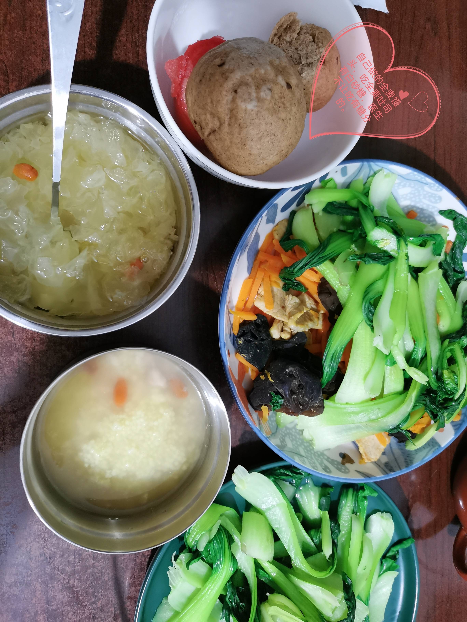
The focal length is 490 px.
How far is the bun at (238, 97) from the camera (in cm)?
33.5
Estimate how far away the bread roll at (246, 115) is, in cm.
33.5
